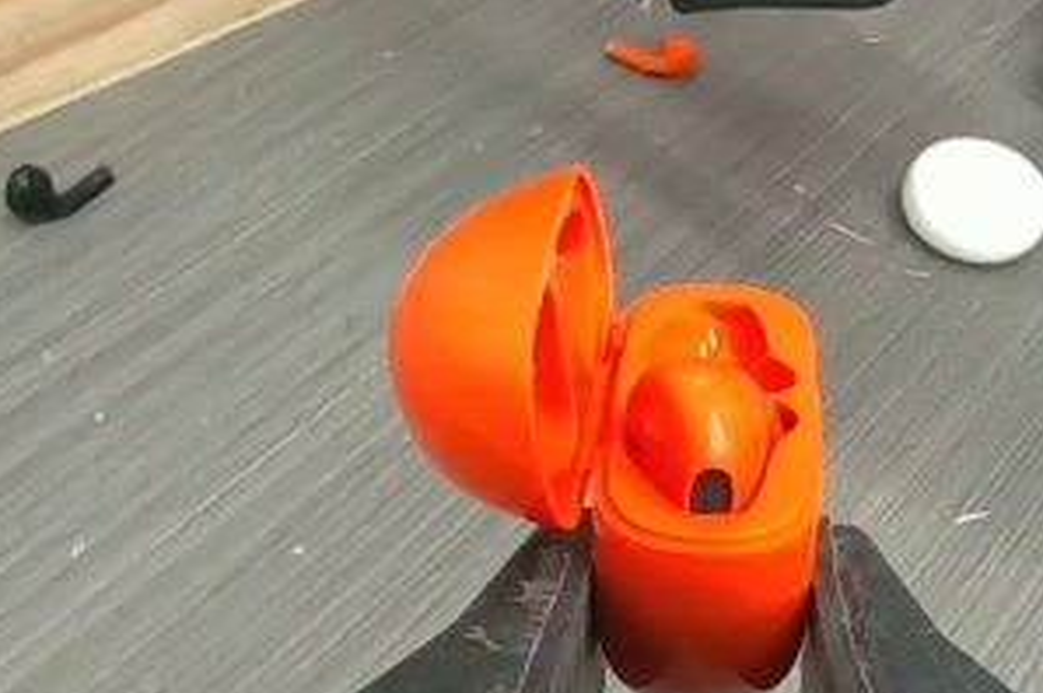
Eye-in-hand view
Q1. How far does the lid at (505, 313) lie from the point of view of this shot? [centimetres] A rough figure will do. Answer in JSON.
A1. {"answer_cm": 12}

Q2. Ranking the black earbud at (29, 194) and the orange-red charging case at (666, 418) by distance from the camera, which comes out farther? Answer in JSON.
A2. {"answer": "black earbud"}

